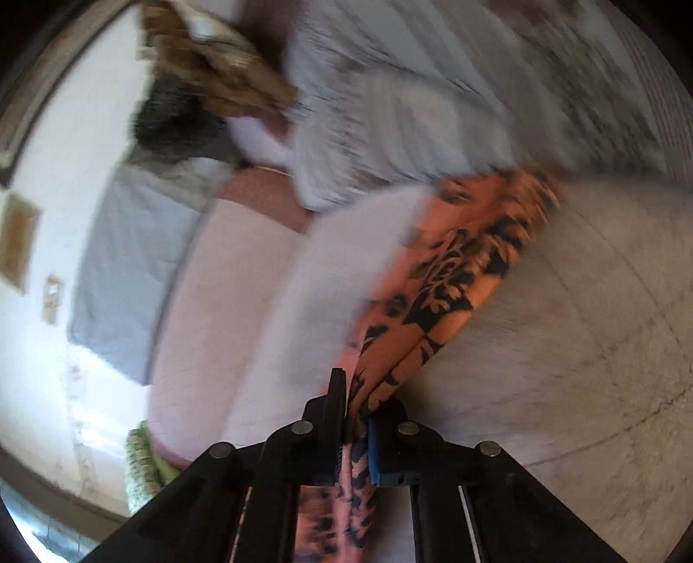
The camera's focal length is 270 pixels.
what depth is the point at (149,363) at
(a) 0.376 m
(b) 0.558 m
(b) 0.558 m
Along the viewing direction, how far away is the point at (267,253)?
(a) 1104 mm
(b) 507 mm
(b) 507 mm
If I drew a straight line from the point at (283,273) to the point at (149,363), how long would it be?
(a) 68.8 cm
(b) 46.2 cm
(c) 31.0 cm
(b) 46.2 cm
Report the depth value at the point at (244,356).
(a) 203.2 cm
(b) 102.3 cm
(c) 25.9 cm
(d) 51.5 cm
(d) 51.5 cm
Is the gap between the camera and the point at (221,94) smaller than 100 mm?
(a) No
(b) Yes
(a) No
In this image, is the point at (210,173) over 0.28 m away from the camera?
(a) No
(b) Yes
(b) Yes
